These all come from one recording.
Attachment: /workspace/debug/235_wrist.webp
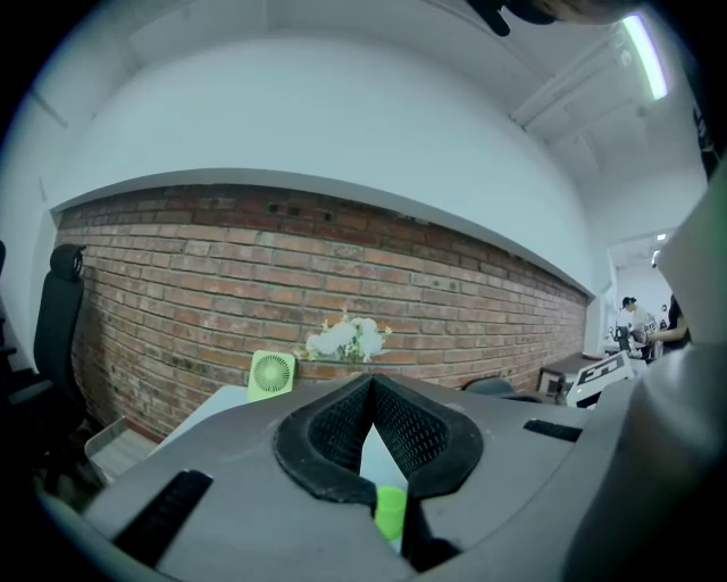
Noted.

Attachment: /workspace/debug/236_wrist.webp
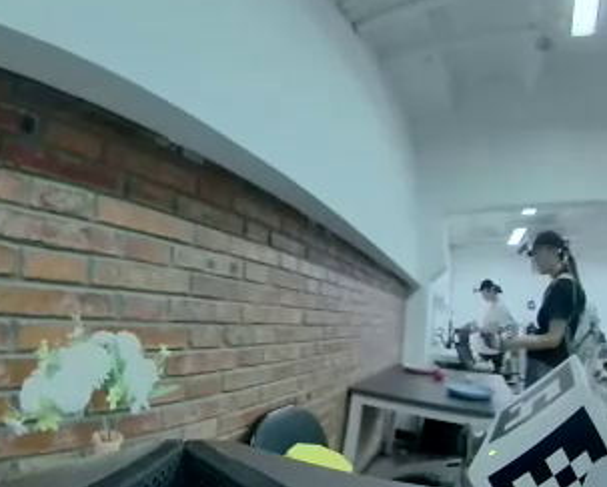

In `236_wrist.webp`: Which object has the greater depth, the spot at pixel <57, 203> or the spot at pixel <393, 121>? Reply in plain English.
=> I think the spot at pixel <393, 121>.
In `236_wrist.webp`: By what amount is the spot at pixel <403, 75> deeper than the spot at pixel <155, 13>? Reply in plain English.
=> Close to 2200 millimetres.
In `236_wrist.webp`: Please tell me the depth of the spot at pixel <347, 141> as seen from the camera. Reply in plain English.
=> It's roughly 1225 millimetres from the lens.
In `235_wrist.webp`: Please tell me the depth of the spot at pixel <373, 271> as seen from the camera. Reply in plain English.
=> The depth is 596 millimetres.
